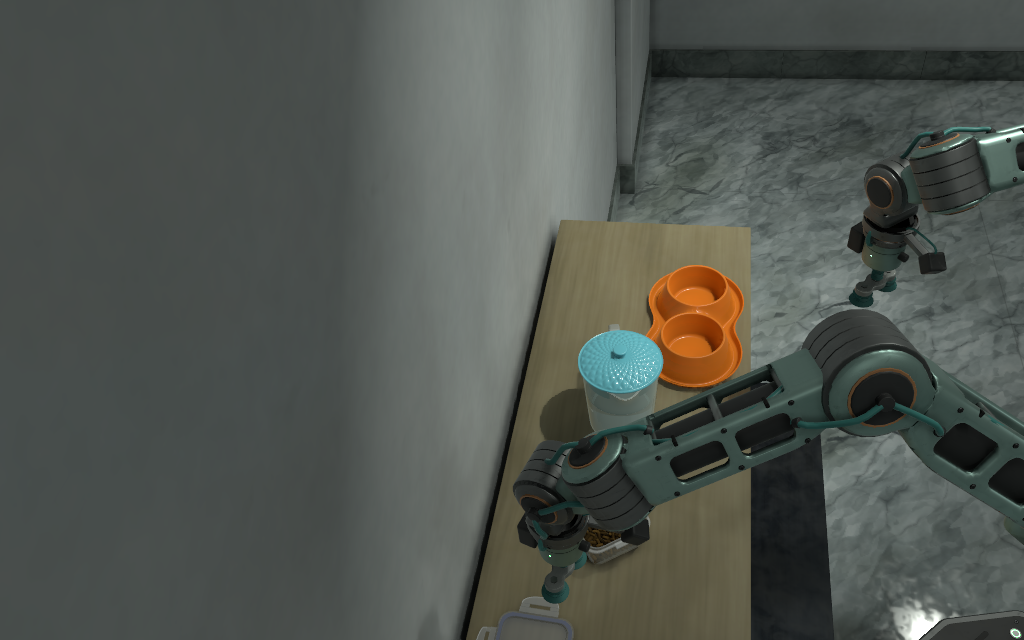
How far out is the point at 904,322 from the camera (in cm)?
267.8

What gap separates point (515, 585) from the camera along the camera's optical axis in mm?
1270

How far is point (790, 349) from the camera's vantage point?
264.6cm

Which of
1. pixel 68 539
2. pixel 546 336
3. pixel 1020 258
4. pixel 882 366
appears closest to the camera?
pixel 68 539

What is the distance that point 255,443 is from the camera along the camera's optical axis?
0.62m

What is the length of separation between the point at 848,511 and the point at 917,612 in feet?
0.93

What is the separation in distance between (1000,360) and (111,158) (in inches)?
103.34

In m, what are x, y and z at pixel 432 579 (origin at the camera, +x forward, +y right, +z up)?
(1.095, -0.096, -0.313)

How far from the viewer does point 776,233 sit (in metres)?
3.01

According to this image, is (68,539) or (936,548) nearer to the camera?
(68,539)

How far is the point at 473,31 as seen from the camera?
1123mm

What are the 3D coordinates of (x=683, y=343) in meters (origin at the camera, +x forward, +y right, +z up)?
(1.558, 0.295, -0.040)

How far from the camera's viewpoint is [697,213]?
122.89 inches

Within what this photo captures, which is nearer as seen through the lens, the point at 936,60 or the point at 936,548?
the point at 936,548

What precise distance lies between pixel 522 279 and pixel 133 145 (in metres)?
1.11

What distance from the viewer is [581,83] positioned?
6.992 feet

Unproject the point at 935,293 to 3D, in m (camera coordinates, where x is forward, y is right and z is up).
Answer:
(2.749, 1.285, 0.080)

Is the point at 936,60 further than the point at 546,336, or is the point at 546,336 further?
the point at 936,60

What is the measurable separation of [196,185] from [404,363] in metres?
0.43

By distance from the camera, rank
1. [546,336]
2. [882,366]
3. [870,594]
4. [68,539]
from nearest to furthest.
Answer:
[68,539], [882,366], [546,336], [870,594]

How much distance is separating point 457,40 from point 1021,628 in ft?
5.12

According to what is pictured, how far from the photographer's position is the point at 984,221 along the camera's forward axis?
2.96 metres

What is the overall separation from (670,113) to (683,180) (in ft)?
1.44
